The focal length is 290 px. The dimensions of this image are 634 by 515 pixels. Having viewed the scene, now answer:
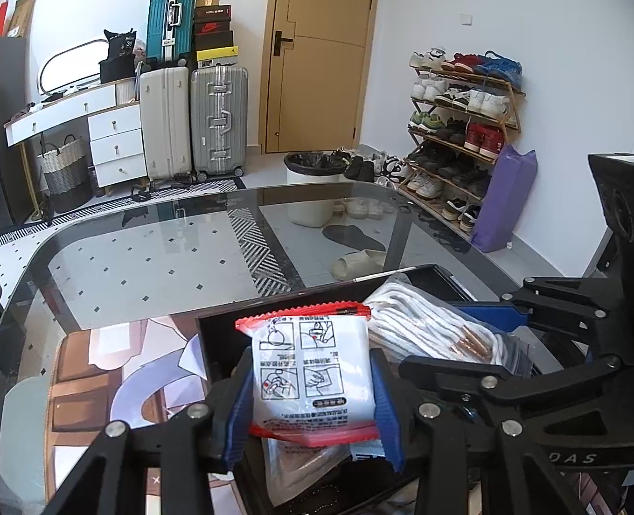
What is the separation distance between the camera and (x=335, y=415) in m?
0.094

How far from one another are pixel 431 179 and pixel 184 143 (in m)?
1.570

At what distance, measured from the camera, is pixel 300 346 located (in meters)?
0.110

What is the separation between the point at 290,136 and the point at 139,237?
2154mm

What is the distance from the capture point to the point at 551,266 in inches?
45.84

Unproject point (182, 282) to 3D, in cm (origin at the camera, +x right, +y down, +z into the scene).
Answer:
(-14.6, 2.5, 28.6)

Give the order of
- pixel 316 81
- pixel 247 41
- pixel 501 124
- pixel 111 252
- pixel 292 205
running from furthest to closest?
1. pixel 316 81
2. pixel 247 41
3. pixel 501 124
4. pixel 292 205
5. pixel 111 252

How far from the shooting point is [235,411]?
0.076 metres

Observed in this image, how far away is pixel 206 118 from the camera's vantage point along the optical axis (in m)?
1.476

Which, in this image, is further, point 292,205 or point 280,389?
point 292,205

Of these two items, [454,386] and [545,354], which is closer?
[454,386]

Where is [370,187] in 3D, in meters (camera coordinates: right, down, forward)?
(0.111, -0.145, 0.577)

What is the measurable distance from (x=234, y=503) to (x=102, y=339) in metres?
0.182

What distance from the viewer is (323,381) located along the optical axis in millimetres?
100

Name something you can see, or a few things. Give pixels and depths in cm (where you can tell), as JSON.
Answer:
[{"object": "bag", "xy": [428, 325], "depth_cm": 14.4}, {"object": "printed mat", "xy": [97, 391], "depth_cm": 15.7}, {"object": "white packet", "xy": [311, 372], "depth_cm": 10.3}, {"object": "black tray", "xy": [219, 344], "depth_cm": 15.2}, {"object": "glass-topped counter", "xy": [153, 261]}]

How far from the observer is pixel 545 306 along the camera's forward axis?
4.87 inches

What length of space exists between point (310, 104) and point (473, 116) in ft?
4.499

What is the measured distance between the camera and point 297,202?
523 mm
